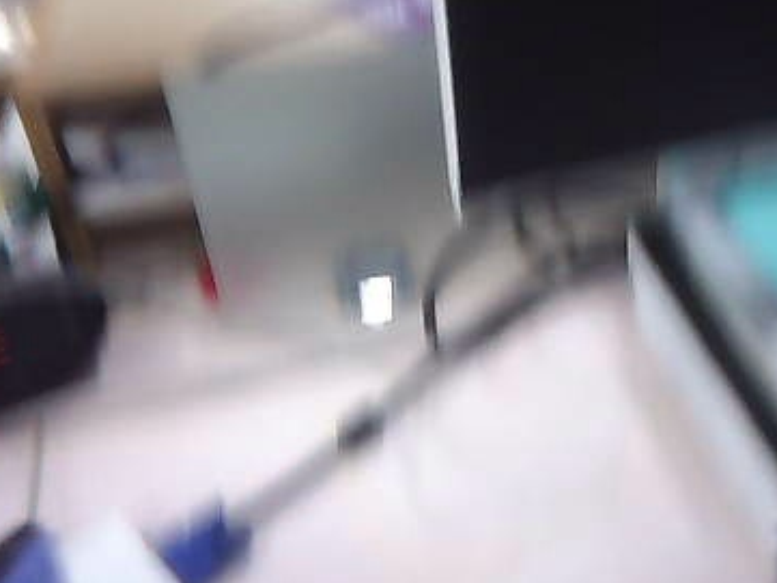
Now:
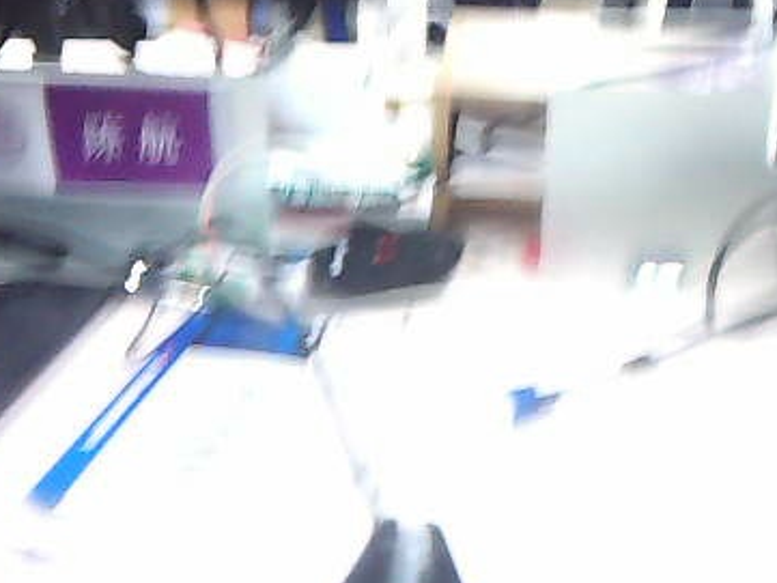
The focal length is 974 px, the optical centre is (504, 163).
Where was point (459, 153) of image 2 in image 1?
[79, 173]
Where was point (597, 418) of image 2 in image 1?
[308, 544]
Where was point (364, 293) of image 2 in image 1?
out of view
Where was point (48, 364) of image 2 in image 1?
out of view
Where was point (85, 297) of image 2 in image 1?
out of view
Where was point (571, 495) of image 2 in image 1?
out of view
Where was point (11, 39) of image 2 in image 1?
out of view
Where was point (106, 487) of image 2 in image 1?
out of view
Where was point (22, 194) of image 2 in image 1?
out of view
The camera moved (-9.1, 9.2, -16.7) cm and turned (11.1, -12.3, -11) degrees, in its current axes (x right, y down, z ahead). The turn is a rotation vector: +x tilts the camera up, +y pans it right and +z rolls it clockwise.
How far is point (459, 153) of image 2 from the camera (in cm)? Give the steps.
In image 1: (79, 173)
Lens distortion: small
Without the rotation = (79, 173) rotated by (-11.1, 12.3, 11) degrees = (293, 299)
Parallax in x = 293 - 459 = -166 px
Pixels from centre = 293 - 504 = -211 px
Depth = (focal length · move right - pixels from centre · move ahead) / parallax = (974 · (-9.1) - (-211) · (-16.7)) / (-166) = (-8863.4 - 3523.7) / (-166) = -12387.1 / (-166) = 74.6 cm
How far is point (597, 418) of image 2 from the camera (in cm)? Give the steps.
In image 1: (308, 544)
Lens distortion: small
Without the rotation = (308, 544) rotated by (-11.1, 12.3, 11) degrees = (418, 737)
Parallax in y = 737 - 418 = 319 px
Pixels from centre = 737 - 163 = 574 px
Depth = (focal length · move down - pixels from centre · move ahead) / parallax = (974 · 9.2 - 574 · (-16.7)) / 319 = (8960.8 - (-9585.8)) / 319 = 18546.6 / 319 = 58.1 cm
